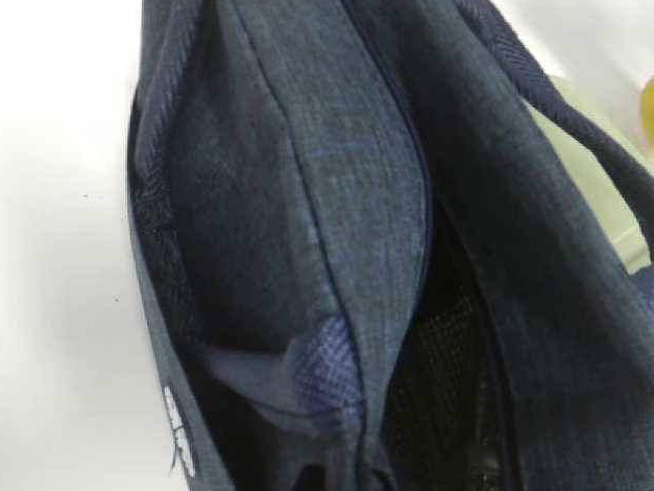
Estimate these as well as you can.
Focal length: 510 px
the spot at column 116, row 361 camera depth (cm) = 30.3
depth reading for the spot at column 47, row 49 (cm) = 37.9
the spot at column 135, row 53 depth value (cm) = 38.8
